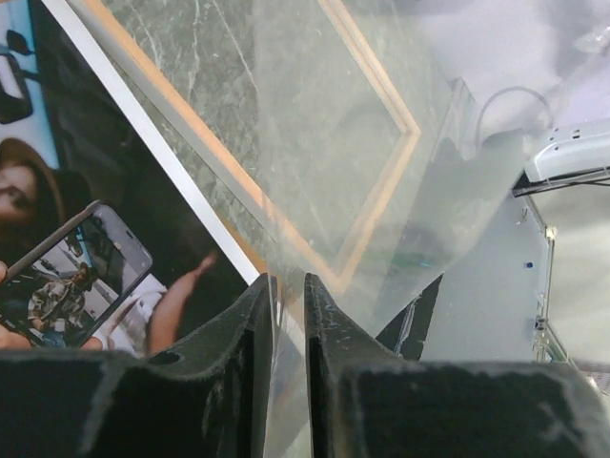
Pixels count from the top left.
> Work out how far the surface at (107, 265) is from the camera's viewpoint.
0.317 m
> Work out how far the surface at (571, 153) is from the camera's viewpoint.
0.547 m
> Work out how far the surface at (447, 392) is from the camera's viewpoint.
0.032 m
